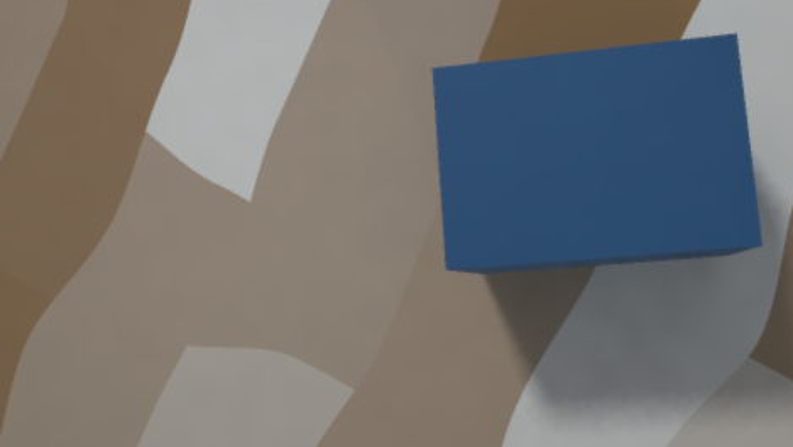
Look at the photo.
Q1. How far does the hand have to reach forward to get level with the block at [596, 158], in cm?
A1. About 8.3 cm, forward only.

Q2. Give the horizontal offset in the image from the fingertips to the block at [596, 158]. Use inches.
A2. Around 1.4 in right.

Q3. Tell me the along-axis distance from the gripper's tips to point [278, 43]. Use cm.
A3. Around 16.5 cm to go.

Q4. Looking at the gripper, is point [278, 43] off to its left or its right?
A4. left

